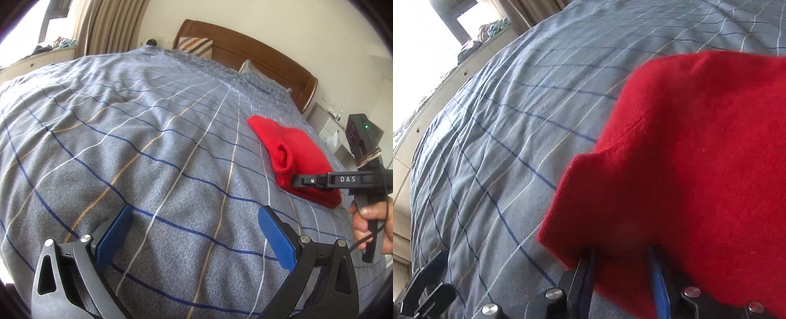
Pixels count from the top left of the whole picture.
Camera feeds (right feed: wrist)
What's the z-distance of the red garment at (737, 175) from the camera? Depth: 9.8 cm.
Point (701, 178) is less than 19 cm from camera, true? yes
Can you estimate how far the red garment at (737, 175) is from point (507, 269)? Roughly 17.4 cm in a straight line.
